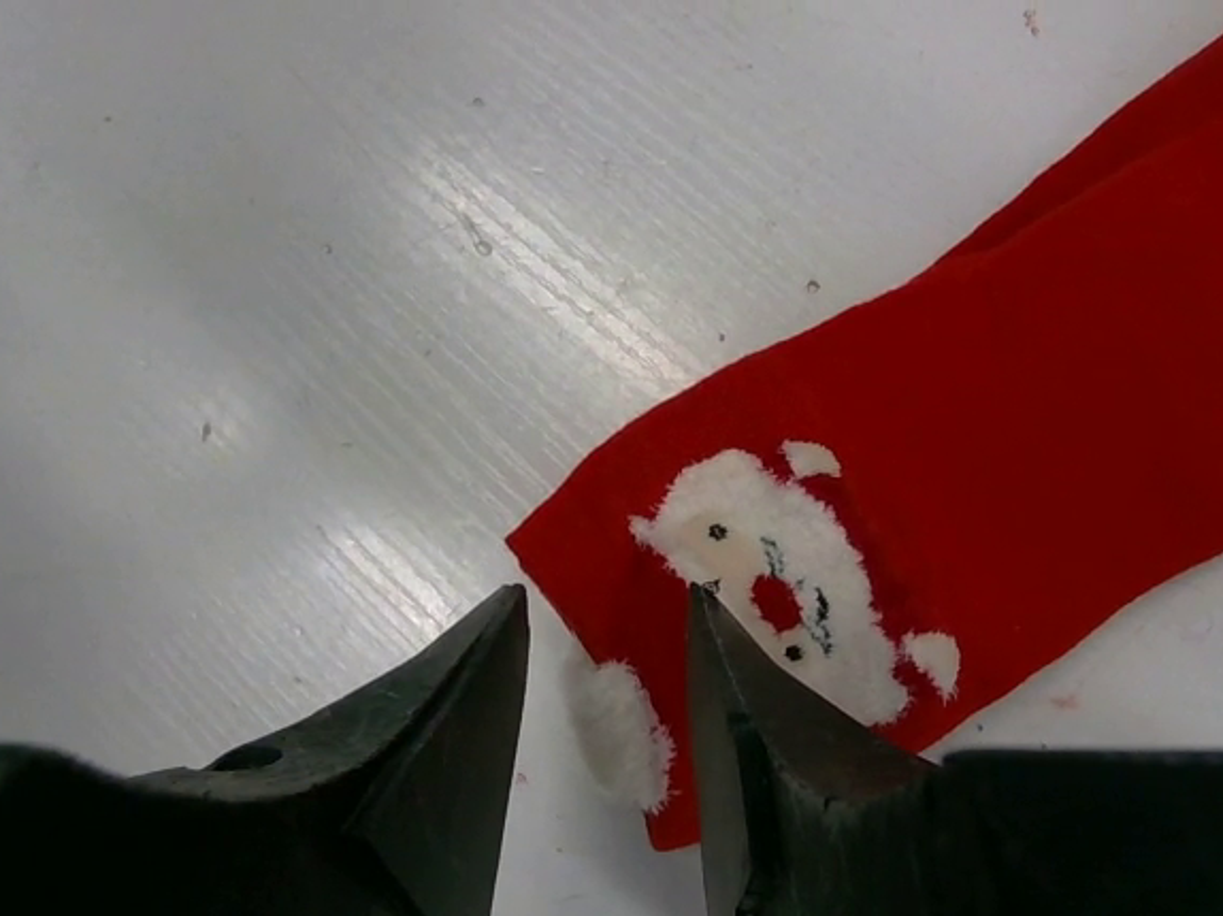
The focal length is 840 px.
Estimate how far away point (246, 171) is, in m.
0.20
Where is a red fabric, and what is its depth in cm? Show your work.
Location: (1057, 420)
Edge pixels: (888, 295), (1104, 616)
Size in pixels = √((1104 - 888)² + (616 - 295)²) = 387 px
Actual size ≈ 7.6 cm
Distance from the camera = focal length × actual size / size in pixels = 840 × 7.6 / 387 = 16.5 cm
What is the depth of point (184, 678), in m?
0.19
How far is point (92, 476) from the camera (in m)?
0.19
